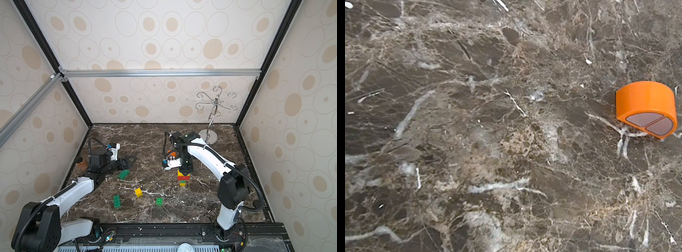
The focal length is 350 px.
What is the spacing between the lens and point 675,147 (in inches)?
14.02

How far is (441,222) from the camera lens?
0.223m

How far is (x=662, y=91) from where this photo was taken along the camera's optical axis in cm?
31.7

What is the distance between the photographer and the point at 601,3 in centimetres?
38.5

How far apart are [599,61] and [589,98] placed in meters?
0.048

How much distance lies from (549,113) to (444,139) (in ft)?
0.304

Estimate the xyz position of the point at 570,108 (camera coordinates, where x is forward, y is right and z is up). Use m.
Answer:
(0.305, 0.052, 0.014)

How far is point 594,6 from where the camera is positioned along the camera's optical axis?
379mm

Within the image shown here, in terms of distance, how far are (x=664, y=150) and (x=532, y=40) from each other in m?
0.174

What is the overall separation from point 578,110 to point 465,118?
0.107 meters

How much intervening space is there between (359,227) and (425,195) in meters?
0.038

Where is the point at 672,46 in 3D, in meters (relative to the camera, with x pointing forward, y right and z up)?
(0.430, 0.212, 0.099)

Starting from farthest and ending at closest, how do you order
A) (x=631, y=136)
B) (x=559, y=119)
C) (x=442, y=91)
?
(x=631, y=136) → (x=559, y=119) → (x=442, y=91)

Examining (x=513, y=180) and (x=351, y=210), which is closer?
(x=351, y=210)

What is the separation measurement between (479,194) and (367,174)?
0.223 feet

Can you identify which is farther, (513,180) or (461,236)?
(513,180)

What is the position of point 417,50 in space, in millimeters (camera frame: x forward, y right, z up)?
(257, -65, 50)

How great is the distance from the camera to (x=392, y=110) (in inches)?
9.23

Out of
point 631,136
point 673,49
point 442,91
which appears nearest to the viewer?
point 442,91

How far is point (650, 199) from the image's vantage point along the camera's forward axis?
312mm

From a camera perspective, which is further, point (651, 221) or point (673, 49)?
point (673, 49)

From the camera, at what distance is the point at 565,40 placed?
334 millimetres

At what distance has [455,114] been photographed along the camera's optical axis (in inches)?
9.97
